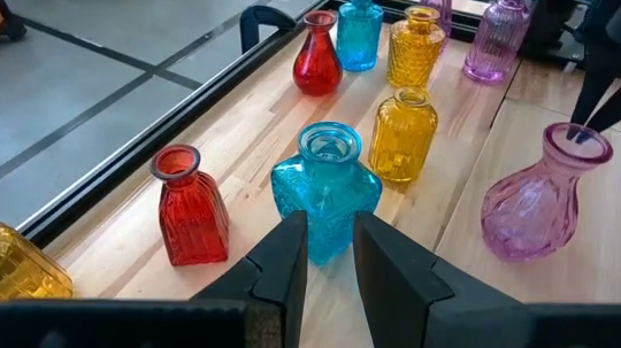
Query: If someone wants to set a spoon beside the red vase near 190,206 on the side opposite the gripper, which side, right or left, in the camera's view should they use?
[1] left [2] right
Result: 1
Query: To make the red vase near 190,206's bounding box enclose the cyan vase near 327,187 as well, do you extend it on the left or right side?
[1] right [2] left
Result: 1
